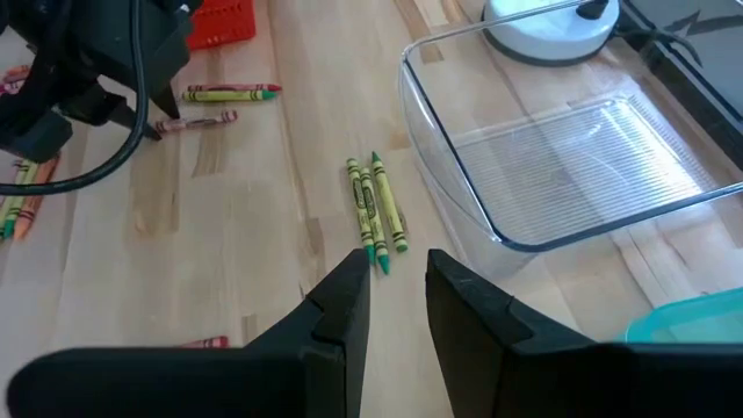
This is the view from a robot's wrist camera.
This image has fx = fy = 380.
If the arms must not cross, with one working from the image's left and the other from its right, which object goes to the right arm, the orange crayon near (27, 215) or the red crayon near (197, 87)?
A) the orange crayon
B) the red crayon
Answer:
B)
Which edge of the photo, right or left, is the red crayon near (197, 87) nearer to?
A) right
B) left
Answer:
B)
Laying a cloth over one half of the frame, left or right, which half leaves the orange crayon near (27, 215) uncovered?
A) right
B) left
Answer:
A)
